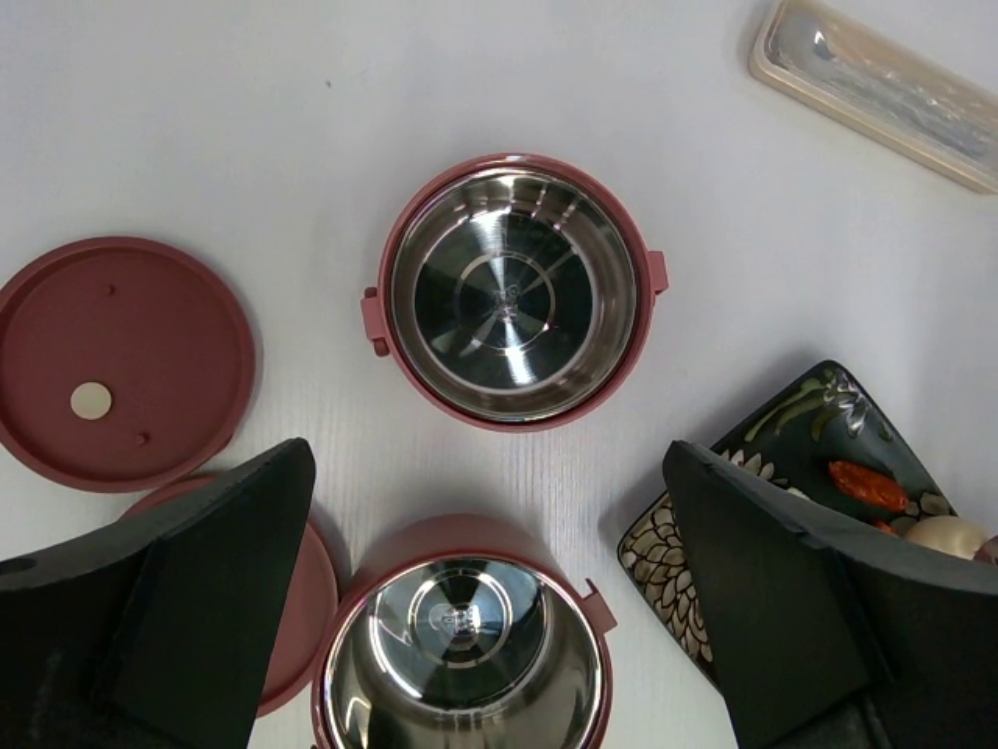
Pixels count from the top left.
Looking at this image, is the beige ball to the left of the gripper? Format: JSON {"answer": false}
What's the sideways direction that gets the gripper in line with the food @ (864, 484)? Format: JSON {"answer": "right"}
